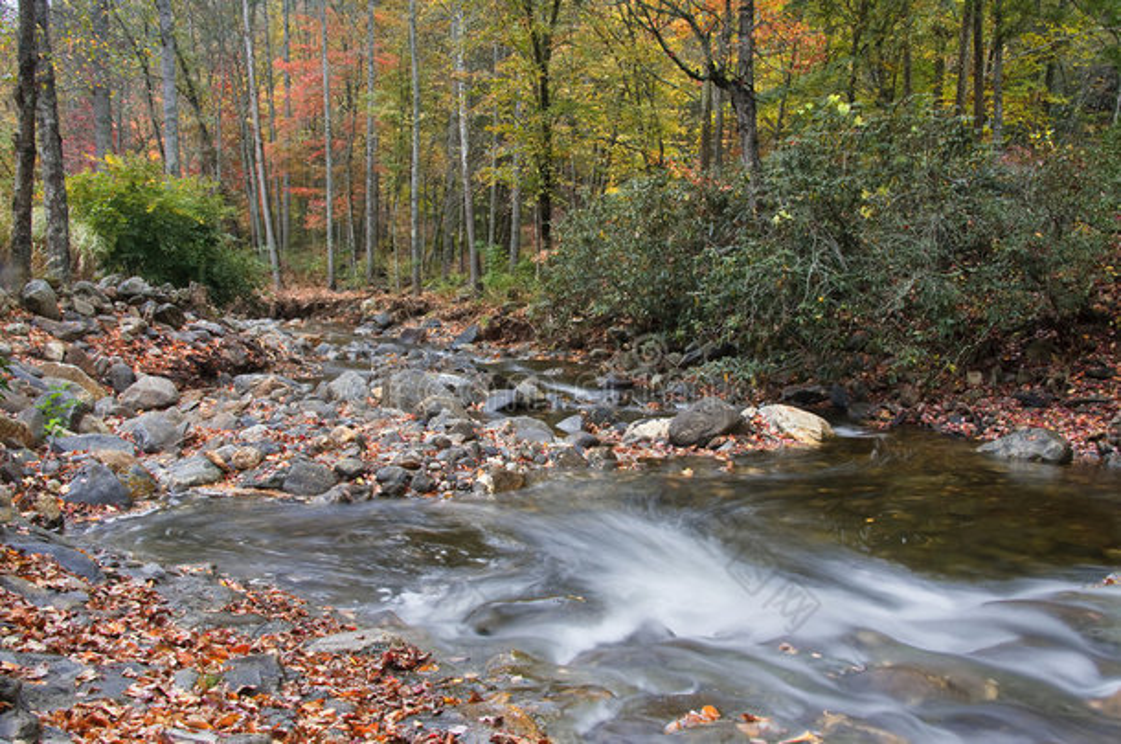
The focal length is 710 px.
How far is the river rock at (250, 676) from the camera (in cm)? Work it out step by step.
Edges: (223, 673), (284, 673)
True size ≈ 28.1 cm
Size in the image = 284 - 223 = 61 px
Depth = focal length * true size / size in the image = 710 * 28.1 / 61 = 327.1 cm
